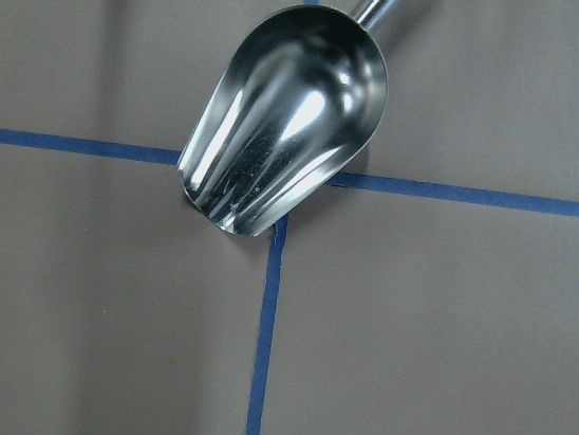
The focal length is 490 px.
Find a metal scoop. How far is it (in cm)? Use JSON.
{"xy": [297, 105], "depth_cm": 30.6}
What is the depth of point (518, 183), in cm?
32.8
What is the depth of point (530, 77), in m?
0.327
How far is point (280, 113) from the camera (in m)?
0.307
